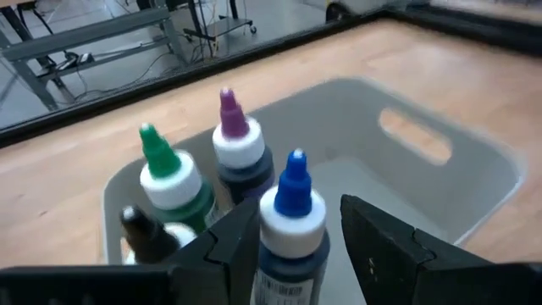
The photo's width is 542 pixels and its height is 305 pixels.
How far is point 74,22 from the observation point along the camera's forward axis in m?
3.29

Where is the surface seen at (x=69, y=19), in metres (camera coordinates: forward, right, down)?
(3.361, -2.530, -1.691)

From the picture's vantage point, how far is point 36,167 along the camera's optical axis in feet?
1.05

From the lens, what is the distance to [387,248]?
7.2 centimetres

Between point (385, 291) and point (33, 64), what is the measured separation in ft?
10.31

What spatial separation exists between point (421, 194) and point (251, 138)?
135 millimetres

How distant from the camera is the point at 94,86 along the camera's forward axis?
2.55 meters

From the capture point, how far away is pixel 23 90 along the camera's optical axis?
104.77 inches

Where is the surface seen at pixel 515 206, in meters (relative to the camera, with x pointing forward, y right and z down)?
(0.204, 0.182, 0.038)

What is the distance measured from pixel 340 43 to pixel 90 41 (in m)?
2.60

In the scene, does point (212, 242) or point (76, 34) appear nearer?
point (212, 242)

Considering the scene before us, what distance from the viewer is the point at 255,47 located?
1.531 ft

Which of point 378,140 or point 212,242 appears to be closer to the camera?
point 212,242

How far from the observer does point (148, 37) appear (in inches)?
118.54

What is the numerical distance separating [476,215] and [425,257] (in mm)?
140

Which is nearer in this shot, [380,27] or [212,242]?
[212,242]

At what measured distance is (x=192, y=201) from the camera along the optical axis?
5.39 inches
